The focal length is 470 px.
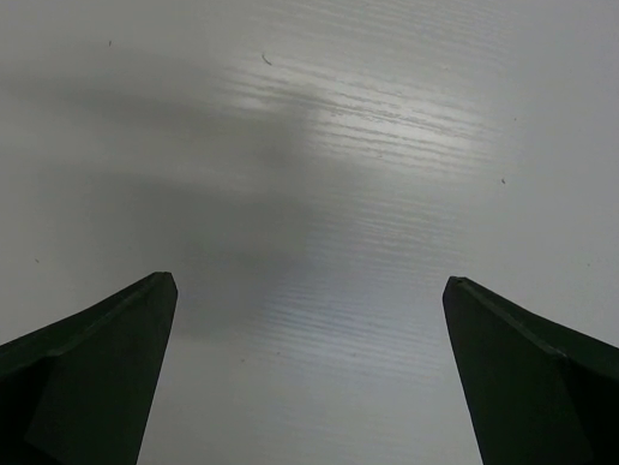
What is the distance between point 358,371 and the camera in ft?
0.875

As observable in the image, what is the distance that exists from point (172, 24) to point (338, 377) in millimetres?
203

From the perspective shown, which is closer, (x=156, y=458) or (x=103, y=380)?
(x=103, y=380)

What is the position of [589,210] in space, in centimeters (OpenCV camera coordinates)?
(15.1, -1.2, 25.0)

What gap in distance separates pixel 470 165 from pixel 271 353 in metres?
0.147

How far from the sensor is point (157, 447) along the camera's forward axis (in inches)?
10.74

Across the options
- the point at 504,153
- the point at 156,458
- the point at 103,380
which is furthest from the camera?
the point at 156,458

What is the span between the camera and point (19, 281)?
0.806 feet

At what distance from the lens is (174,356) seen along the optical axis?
260mm

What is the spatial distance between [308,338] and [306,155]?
99 mm

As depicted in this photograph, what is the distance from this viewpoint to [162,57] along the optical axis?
0.223 m

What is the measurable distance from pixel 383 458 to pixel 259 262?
0.141 metres

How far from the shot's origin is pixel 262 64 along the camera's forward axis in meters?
0.225

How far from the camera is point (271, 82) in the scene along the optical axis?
0.227m

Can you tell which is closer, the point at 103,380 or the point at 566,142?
the point at 103,380

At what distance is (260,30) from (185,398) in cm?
19.9

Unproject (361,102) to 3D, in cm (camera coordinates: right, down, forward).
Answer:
(2.6, -6.4, 23.2)

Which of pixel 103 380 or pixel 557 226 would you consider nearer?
pixel 103 380

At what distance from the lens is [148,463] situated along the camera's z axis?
27.5 centimetres

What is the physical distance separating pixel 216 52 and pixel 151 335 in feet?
0.485

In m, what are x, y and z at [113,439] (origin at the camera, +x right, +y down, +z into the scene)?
(-0.043, 0.046, 0.105)

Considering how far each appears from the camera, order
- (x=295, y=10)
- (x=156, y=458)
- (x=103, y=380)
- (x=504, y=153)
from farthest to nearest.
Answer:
(x=156, y=458)
(x=504, y=153)
(x=295, y=10)
(x=103, y=380)

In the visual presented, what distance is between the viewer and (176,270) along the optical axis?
0.248 metres
